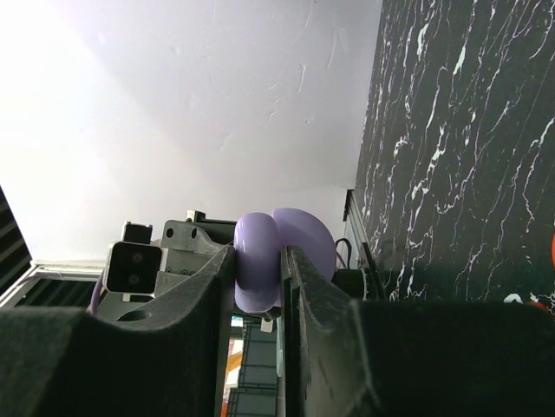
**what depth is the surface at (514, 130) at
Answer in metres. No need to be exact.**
0.25 metres from the camera.

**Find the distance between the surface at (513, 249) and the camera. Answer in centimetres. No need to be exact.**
It's roughly 24 centimetres from the lens.

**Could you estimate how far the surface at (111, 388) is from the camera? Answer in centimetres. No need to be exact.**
I'd estimate 4 centimetres.

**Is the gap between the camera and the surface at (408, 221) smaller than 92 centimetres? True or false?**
True.

